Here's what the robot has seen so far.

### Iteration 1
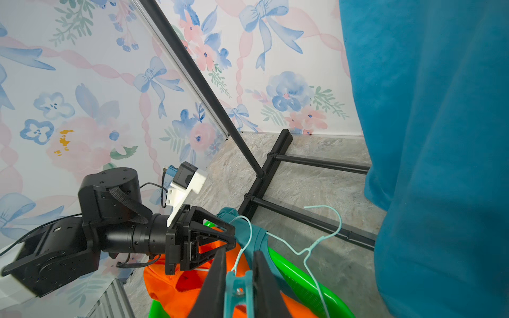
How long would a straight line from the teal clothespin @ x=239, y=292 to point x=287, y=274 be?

28.8 centimeters.

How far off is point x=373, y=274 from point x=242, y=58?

60.9 centimeters.


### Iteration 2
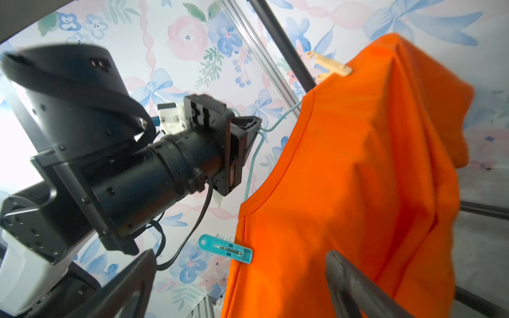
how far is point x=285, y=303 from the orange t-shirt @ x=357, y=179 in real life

12.5 centimeters.

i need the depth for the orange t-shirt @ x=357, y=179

17.5 centimeters.


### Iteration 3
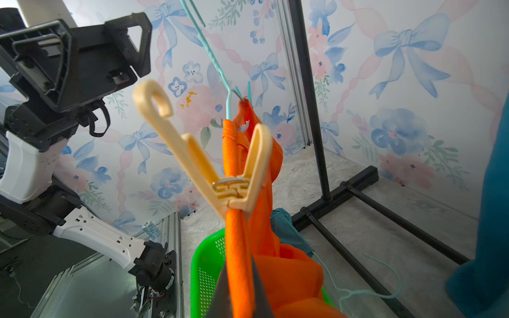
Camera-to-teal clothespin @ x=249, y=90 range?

72.3 centimeters.

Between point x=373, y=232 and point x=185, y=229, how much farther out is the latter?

27.2 centimeters.

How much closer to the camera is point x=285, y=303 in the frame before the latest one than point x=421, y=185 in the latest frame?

35.8 centimeters.

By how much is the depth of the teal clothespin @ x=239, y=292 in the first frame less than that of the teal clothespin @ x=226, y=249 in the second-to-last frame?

9.2 centimeters.

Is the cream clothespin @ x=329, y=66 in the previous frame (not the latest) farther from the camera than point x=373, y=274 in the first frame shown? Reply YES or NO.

NO.

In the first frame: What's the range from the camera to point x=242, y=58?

57.1 centimeters.

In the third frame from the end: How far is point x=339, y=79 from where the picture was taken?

46.1 centimeters.

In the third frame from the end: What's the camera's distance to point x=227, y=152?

80.1 centimeters.

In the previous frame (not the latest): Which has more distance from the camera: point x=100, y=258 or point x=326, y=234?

Point x=100, y=258.

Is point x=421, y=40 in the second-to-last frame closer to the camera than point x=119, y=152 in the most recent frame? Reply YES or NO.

YES.

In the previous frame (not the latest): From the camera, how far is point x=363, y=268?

18.9 centimeters.

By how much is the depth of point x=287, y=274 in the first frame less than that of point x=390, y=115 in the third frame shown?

18.3 centimeters.

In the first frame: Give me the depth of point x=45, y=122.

47.5 centimeters.

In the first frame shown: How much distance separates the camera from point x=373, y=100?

28.8 centimeters.

